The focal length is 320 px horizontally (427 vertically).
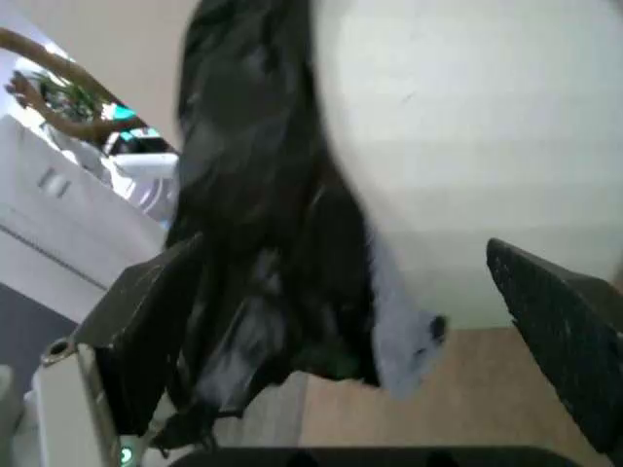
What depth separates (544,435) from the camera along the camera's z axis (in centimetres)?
45.3

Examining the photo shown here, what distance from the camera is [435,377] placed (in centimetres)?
62.4
